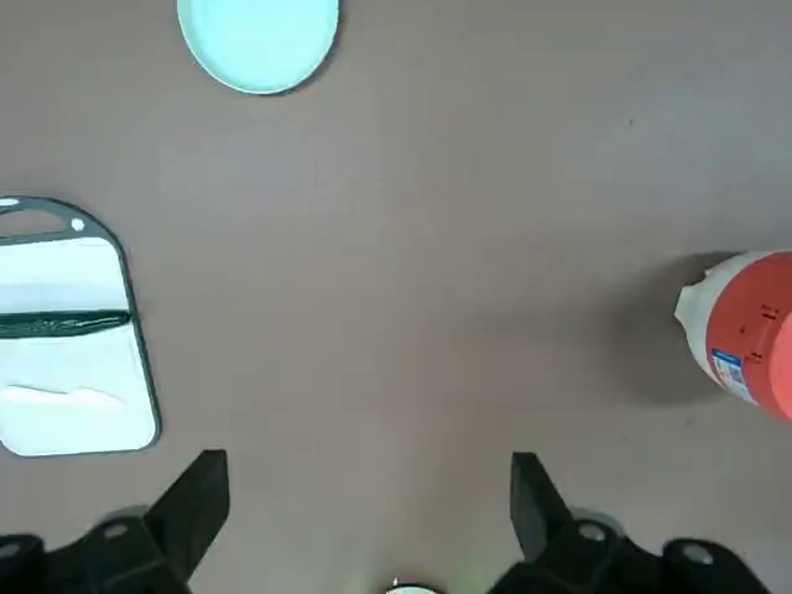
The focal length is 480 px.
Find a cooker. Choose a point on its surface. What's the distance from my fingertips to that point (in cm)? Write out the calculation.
Where the fingertips would meet: at (372, 459), depth ≈ 15.6 cm
Cooker: at (750, 345), depth ≈ 45.9 cm
Ahead = object depth − fingertip depth = 45.9 − 15.6 = 30.3 cm
Right of the fingertips ≈ 34.9 cm
Down from the fingertips ≈ -1.0 cm
Distance = √(ahead² + right² + down²) = √(30.3² + 34.9² + (-1.0)²) = 46.2 cm
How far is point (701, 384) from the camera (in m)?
0.628
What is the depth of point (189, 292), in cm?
64.1
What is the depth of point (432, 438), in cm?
66.6
